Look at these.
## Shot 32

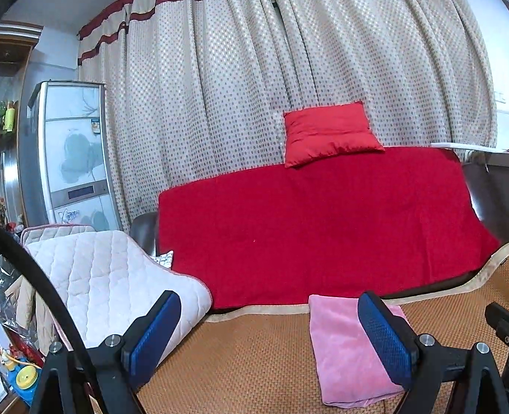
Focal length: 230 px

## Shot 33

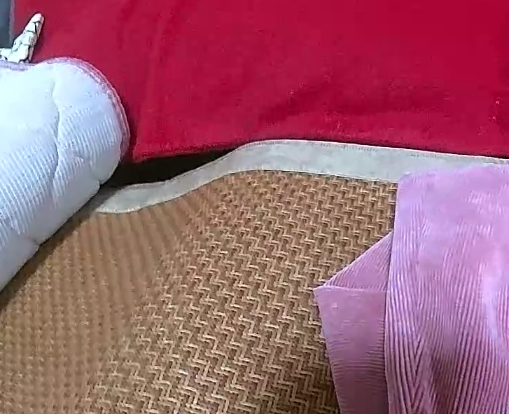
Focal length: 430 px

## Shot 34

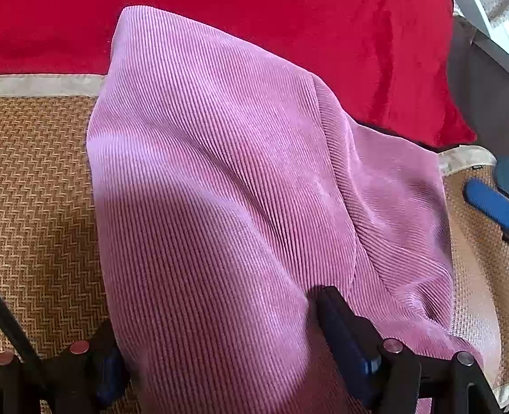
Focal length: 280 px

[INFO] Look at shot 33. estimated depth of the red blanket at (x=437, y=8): 13.1 inches.
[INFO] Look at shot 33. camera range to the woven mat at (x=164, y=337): 8.6 inches.
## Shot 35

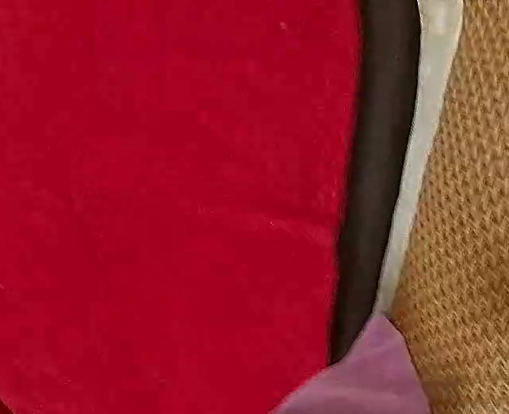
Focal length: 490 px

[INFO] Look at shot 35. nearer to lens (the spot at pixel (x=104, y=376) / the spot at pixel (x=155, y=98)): The spot at pixel (x=155, y=98).
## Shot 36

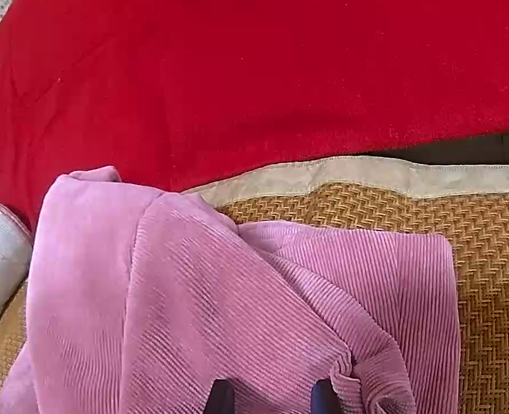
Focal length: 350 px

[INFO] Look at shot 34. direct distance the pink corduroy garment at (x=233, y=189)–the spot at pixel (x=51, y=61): 12.1 inches.
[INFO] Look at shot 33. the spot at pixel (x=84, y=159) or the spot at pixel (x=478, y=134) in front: The spot at pixel (x=478, y=134).
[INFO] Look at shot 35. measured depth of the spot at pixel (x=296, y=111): 12.7 inches.
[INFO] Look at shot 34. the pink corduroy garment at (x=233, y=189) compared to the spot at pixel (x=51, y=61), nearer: The pink corduroy garment at (x=233, y=189).
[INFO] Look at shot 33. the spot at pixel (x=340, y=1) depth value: 14.4 inches.
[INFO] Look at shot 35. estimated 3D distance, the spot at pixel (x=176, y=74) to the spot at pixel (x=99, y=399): 15.4 inches.
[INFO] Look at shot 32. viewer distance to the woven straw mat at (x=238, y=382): 15.4 inches.
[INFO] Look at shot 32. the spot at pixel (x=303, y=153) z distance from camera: 34.5 inches.
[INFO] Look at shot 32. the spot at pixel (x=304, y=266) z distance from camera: 28.8 inches.
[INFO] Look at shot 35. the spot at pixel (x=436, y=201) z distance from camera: 9.0 inches.
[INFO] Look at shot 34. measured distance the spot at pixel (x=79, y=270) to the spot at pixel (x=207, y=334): 4.4 inches.
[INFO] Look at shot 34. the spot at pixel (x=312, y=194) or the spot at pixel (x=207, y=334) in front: The spot at pixel (x=207, y=334).
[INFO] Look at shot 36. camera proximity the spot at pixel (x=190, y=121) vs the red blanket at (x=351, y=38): The red blanket at (x=351, y=38).
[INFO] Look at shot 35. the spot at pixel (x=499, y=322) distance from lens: 6.7 inches.
